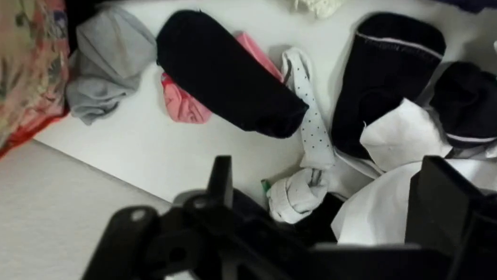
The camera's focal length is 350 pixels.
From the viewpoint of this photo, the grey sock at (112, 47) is 34.2cm away.
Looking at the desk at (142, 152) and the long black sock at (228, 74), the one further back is the desk.
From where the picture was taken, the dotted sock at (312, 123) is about 38.2cm away.
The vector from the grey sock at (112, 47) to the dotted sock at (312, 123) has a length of 22.0cm.
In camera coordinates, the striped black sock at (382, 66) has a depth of 34.8cm.
